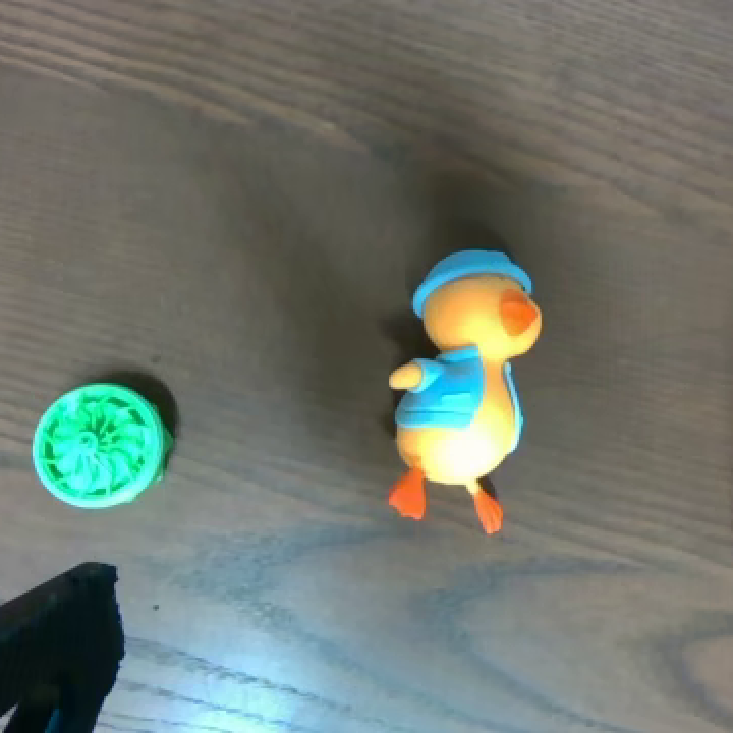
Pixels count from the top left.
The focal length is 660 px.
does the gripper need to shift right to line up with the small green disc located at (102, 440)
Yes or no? no
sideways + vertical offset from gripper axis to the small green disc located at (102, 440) 5.3 in to the left; 3.0 in down
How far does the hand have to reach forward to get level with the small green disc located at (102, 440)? 6.4 in
